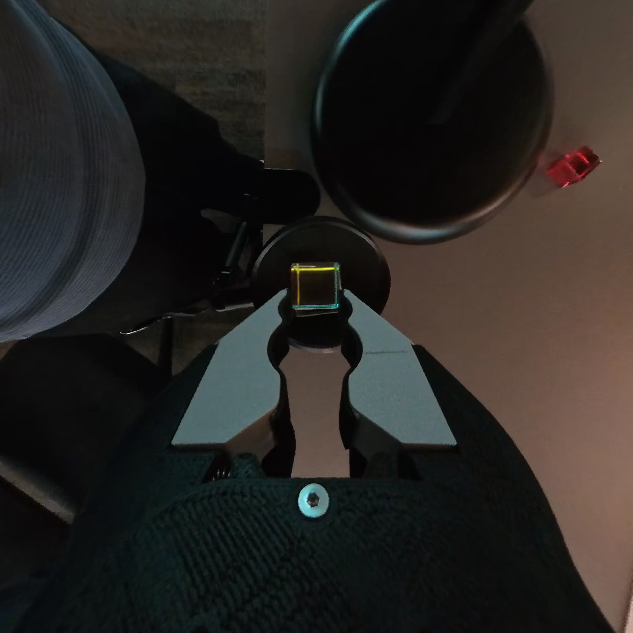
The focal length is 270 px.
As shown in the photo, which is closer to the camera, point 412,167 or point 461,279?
point 412,167

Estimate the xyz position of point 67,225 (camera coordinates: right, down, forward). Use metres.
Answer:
(-0.230, -0.084, 0.246)

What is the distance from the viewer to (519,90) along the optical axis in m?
0.254

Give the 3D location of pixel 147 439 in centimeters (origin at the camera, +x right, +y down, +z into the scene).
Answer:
(-4.1, 3.0, 6.5)

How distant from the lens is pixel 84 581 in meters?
0.043

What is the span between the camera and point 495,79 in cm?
25.3

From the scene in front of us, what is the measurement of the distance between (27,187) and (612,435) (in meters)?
0.658

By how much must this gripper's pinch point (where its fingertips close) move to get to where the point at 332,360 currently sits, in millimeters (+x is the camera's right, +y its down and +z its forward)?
(20, 68, 178)

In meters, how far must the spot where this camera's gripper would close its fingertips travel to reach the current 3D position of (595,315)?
0.362

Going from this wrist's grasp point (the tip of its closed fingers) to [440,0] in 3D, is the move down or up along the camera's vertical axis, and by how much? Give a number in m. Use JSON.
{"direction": "up", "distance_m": 0.280}

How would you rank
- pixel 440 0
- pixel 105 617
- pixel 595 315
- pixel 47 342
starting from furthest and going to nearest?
pixel 47 342
pixel 595 315
pixel 440 0
pixel 105 617

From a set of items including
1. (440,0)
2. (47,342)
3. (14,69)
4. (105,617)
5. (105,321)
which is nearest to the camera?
(105,617)

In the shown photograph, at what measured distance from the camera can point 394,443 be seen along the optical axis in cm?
6.4

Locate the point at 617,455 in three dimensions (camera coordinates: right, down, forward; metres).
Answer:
(0.376, 0.174, 0.333)

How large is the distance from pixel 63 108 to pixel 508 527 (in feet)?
1.248

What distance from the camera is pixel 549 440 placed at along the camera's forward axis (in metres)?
0.334

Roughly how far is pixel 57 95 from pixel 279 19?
22.8cm

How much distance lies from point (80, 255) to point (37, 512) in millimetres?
841

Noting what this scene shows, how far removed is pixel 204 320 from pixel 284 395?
3.966 feet

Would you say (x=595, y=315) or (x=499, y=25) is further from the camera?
(x=595, y=315)

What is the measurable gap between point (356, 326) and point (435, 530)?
0.222 ft

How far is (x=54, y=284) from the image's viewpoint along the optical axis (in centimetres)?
25.6

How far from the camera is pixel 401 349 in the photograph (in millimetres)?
93

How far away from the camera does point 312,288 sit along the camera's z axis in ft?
0.460

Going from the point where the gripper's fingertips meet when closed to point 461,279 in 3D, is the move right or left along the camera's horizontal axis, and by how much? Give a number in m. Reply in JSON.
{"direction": "right", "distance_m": 0.170}

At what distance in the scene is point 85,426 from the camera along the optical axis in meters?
0.666

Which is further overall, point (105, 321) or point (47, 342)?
point (47, 342)
